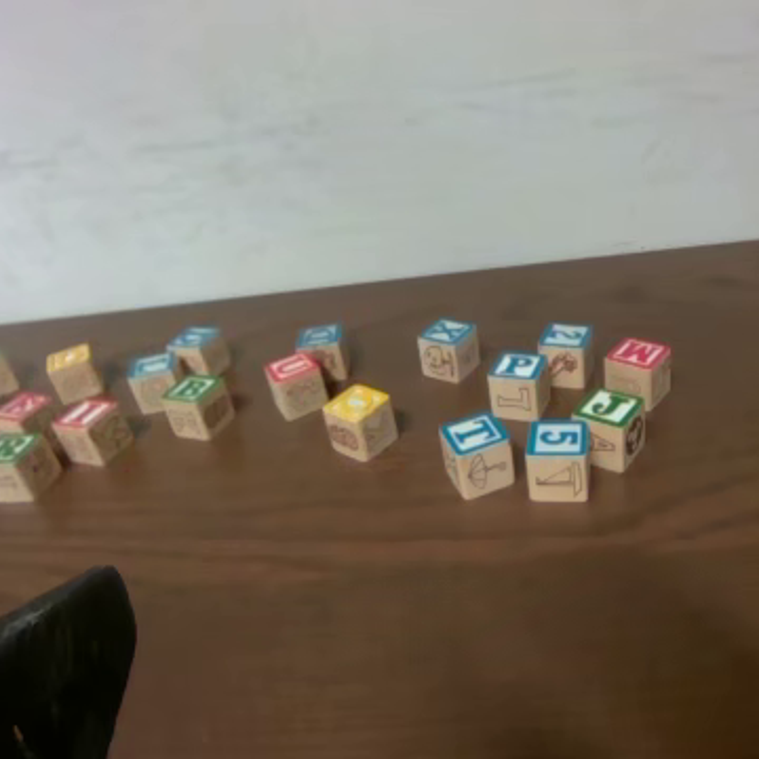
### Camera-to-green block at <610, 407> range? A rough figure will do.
0.36m

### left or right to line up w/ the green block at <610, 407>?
Right

